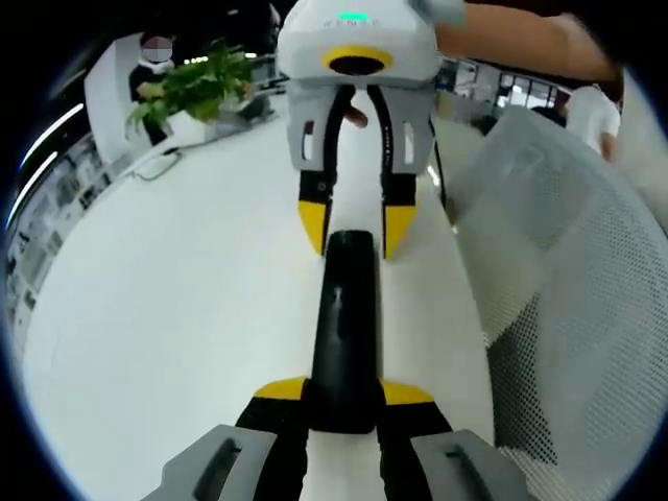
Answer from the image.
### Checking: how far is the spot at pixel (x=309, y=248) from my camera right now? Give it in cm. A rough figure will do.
19 cm.

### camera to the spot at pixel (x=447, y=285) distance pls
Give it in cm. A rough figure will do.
17 cm.

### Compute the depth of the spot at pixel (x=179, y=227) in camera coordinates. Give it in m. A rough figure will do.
0.23 m.

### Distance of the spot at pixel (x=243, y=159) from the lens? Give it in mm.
338 mm.

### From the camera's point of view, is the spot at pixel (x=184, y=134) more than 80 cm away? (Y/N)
N.

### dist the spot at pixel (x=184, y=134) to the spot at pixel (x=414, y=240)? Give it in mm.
711 mm.

